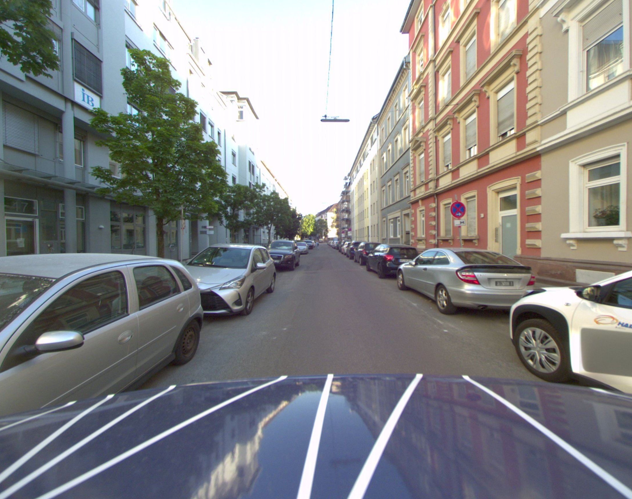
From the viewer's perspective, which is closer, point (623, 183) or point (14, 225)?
point (623, 183)

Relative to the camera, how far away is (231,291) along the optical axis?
534cm

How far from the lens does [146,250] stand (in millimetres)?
15609

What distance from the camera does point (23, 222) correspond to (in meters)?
9.46

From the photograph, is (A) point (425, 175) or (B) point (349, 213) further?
(B) point (349, 213)

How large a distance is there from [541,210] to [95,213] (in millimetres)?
17139

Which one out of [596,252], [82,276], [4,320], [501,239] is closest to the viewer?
[4,320]

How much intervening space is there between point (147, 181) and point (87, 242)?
16.3 ft

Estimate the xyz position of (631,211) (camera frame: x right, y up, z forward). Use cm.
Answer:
(693, 83, 531)

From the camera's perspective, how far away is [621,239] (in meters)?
5.39

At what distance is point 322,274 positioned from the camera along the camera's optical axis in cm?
1315

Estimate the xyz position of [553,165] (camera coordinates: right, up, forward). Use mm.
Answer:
(6973, 2444, 7213)

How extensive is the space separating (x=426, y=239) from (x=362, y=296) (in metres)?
10.3

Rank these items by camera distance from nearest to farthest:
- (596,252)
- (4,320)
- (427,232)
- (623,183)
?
(4,320)
(623,183)
(596,252)
(427,232)

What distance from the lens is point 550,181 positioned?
23.9ft

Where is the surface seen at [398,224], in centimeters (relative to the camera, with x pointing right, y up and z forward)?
(772, 226, 2358)

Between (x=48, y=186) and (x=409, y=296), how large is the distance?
1199cm

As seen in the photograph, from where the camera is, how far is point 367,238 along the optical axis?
3805cm

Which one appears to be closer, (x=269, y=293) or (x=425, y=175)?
(x=269, y=293)

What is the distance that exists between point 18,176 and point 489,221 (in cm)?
1574

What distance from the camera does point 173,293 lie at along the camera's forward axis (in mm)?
3373

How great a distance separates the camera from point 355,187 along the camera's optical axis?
50692 millimetres

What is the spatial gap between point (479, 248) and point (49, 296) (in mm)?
12614
